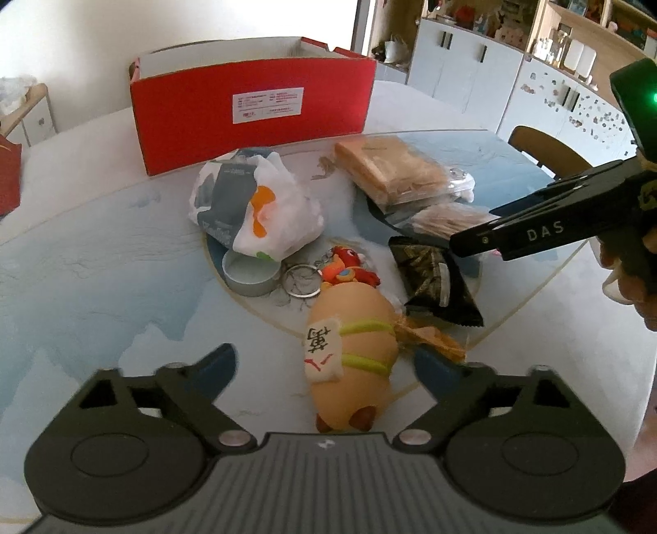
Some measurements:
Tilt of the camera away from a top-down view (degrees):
41
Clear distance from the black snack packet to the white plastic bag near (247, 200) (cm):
5.0
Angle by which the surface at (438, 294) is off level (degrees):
21
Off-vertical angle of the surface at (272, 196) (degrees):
57
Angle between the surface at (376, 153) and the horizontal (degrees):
4
